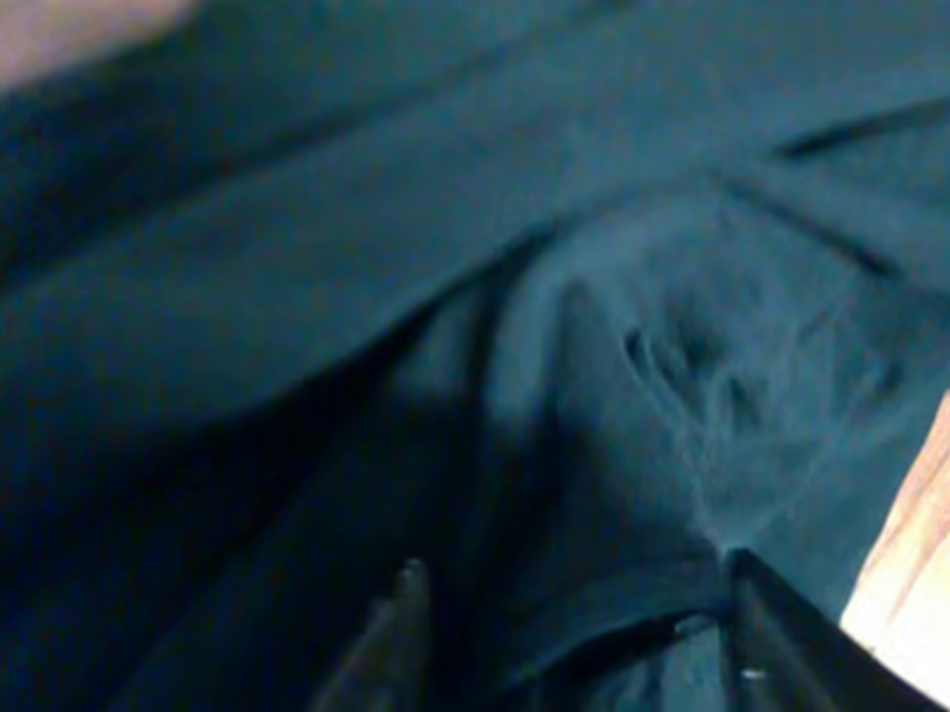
Question: How far sideways must you move the gripper to be aligned with the black garment at column 505, row 289?
Answer: 0.8 centimeters left

Question: How much distance separates the camera from the black garment at column 505, row 289?
Answer: 10.6 centimeters

Question: In the wrist-mounted camera's frame, is an up or a down shift needed to point at the black garment at column 505, row 289?
Answer: up

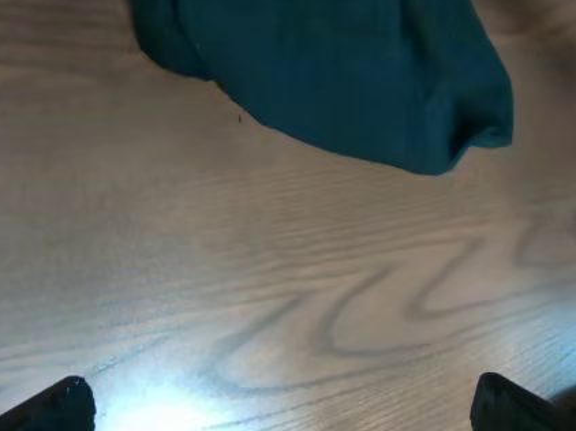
Question: How far sideways must you move the gripper to be aligned with the black garment at column 367, row 74?
Answer: 7.5 centimeters right

Question: How much distance separates the camera from the black garment at column 367, row 74?
Answer: 35.8 centimeters

Question: In the wrist-mounted camera's frame, is an up or a down shift needed to point at the black garment at column 367, row 74?
Answer: up

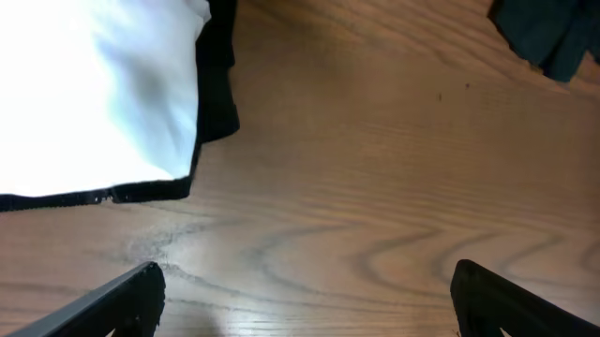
Question: How far sideways must you move the gripper to be aligned with the black garment at column 216, row 60?
Answer: 5.6 centimeters left

Question: How much distance separates the camera from the white garment at column 98, row 84?
Answer: 15.3 centimeters

Question: In the wrist-mounted camera's frame, is an up or a down shift needed to point at the white garment at column 98, row 84?
Answer: up

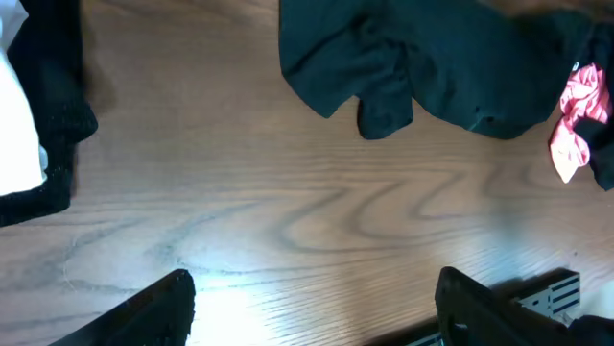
Question: How far sideways must you move the gripper to be aligned with the black fabric at column 481, row 63?
Answer: 23.6 centimeters right

Question: How much distance separates the camera from the black garment at column 45, row 54?
Answer: 19.8 centimeters

Question: In the wrist-mounted camera's frame, is an up or a down shift needed to point at the black garment at column 45, row 54?
Answer: up

